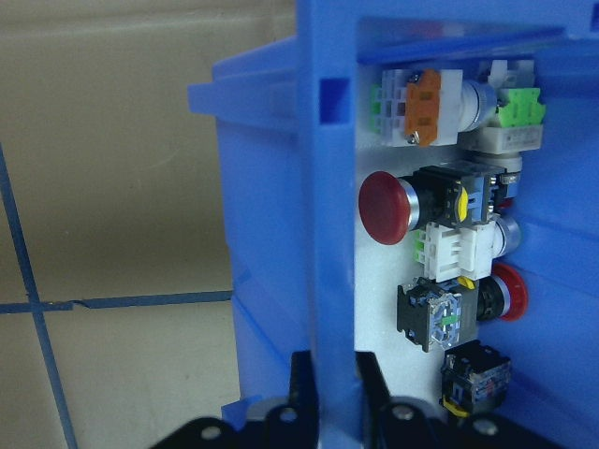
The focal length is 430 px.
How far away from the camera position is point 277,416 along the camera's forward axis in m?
0.11

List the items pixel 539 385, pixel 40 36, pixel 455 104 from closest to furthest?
pixel 455 104
pixel 539 385
pixel 40 36

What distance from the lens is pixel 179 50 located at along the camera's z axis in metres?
0.34

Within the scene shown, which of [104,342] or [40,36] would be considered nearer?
[40,36]

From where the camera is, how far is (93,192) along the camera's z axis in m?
0.37

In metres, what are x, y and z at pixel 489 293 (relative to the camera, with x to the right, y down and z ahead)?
(0.119, 0.044, 0.277)

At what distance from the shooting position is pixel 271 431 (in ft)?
0.35

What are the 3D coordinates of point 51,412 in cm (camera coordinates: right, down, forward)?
(-25.5, 19.1, 43.5)

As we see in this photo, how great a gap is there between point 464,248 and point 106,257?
0.30 m

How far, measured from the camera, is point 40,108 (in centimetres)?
35.5

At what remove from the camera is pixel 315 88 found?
10.2 cm

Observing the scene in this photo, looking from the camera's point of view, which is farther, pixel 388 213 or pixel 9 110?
pixel 9 110

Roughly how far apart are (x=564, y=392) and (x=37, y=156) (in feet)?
1.41

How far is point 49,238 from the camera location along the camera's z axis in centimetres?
38.5

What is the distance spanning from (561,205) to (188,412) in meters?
0.38

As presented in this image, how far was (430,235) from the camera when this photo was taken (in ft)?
0.85

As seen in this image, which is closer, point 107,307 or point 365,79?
point 365,79

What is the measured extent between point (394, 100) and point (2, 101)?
32.4 centimetres

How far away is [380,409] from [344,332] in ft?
0.07

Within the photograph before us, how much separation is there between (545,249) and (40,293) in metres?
0.42

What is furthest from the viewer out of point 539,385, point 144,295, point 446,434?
point 144,295

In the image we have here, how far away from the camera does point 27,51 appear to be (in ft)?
1.12

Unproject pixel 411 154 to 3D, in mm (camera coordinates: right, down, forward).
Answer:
(64, -41, 258)
